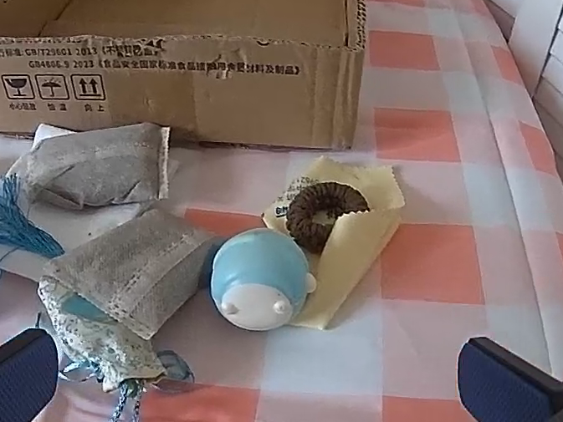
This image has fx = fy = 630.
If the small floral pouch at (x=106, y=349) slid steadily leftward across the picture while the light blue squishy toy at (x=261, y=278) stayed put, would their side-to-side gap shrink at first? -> no
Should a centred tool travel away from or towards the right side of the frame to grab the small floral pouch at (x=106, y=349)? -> away from
